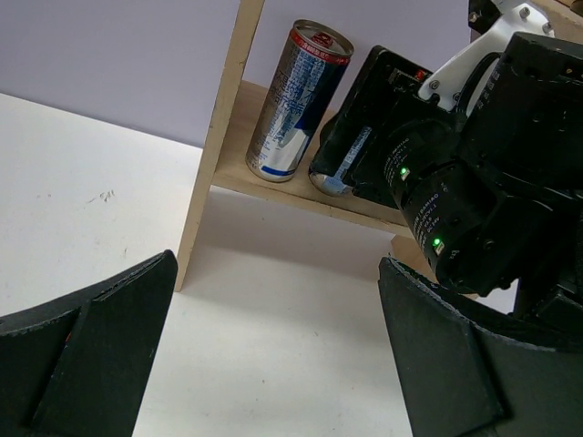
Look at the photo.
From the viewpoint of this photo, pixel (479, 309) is 8.9 cm away.
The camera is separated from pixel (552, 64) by 13.5 cm.
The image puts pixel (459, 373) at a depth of 7.8 cm.
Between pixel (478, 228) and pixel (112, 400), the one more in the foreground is pixel (112, 400).
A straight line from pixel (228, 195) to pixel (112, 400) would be 53.2 cm long.
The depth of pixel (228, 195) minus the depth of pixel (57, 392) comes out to 54.4 cm.
